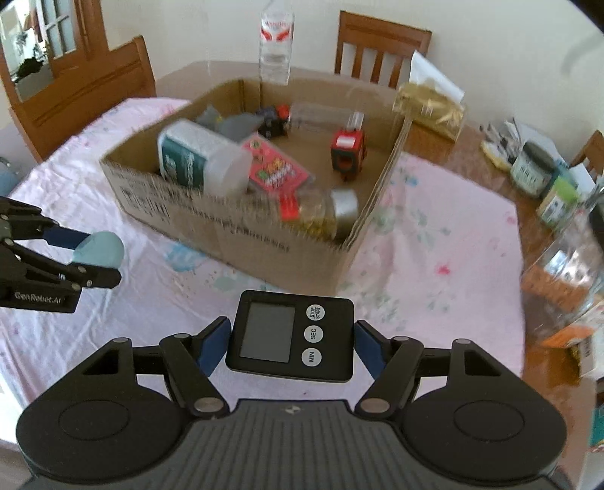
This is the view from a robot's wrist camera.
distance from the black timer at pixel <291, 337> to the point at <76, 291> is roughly 5.3 in
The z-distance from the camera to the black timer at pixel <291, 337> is 4.7 in.
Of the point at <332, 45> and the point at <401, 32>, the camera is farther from the point at <332, 45>.
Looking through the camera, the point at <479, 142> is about 17.0 in away.
